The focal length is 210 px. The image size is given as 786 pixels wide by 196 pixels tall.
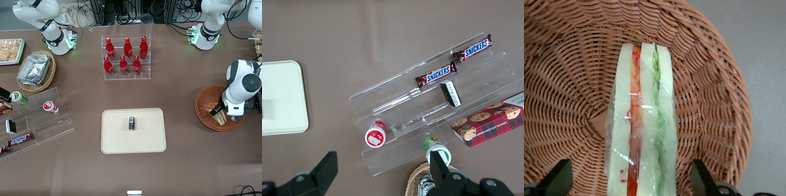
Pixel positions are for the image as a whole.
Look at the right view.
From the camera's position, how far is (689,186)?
13.6 cm

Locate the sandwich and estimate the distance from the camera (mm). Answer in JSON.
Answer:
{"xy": [639, 137], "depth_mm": 137}

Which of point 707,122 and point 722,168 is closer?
point 722,168

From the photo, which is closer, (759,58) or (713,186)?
(713,186)

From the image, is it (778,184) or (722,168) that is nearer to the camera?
(722,168)

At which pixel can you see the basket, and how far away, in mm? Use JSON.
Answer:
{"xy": [542, 74], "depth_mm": 233}

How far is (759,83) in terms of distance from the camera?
0.23m

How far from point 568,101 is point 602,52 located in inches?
2.79

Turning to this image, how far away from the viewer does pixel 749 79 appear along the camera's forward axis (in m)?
0.23

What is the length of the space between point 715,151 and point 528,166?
0.23 meters

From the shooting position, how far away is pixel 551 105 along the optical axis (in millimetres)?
239

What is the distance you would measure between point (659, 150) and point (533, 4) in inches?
6.69

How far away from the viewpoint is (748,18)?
22.3 centimetres

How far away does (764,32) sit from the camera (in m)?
0.22

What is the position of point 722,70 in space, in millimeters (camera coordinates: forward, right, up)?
(176, 58, 24)

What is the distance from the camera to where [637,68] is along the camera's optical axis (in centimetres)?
16.7

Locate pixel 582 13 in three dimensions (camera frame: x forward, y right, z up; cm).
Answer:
(20.3, -7.3, 8.5)

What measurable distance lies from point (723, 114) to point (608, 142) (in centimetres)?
11.0

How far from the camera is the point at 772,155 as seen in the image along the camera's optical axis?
0.25 m
